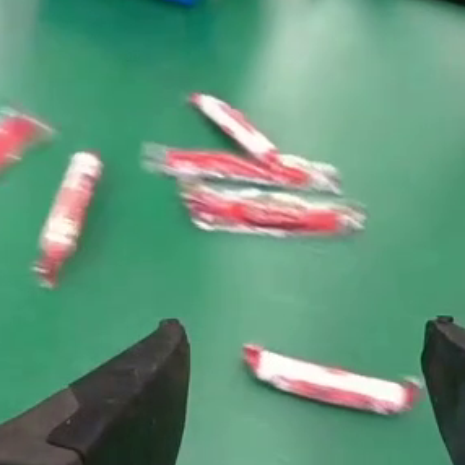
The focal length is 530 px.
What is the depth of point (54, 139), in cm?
29.6
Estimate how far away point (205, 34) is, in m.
0.405
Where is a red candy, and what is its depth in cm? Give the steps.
Pixel: (330, 384)
Opposite edges: (245, 364), (414, 401)
Apparent span = sqrt((414 - 245)^2 + (401 - 364)^2) = 173 px
Real span ≈ 7.5 cm
Depth = focal length * real span / apparent span = 530 * 7.5 / 173 = 23.0 cm
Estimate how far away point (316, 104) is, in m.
0.375
